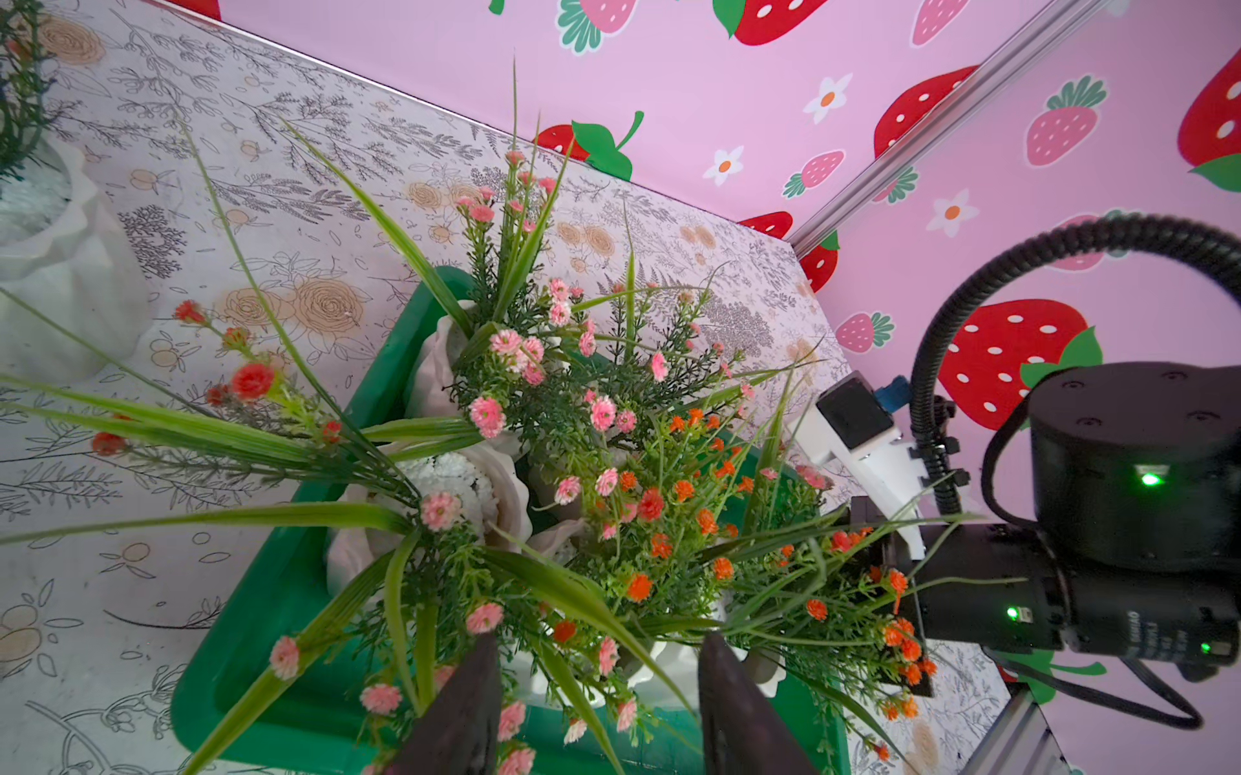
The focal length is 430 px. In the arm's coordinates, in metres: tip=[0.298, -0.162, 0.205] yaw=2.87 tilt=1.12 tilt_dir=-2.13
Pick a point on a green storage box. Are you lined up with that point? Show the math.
Green storage box: pixel (304, 738)
Spot straight below the gripper: (425, 680)
Gap right in the picture: about -0.051 m
Gap up in the picture: about -0.021 m
Picture right, in the arm's axes = (cos(yaw), sin(yaw)) = (cos(2.87), sin(2.87)) = (-0.963, 0.268)
Picture up, in the arm's axes = (-sin(yaw), cos(yaw)) = (-0.268, -0.963)
Move = gap right * picture right + gap up * picture up = -0.051 * (-0.963, 0.268) + (-0.021) * (-0.268, -0.963) = (0.055, 0.007) m
New position = tip + move = (0.298, -0.162) + (0.055, 0.007) = (0.353, -0.155) m
Distance to move = sqrt(0.055^2 + 0.007^2) = 0.055 m
Lined up (within 0.02 m)? 0.055 >= 0.02, so no
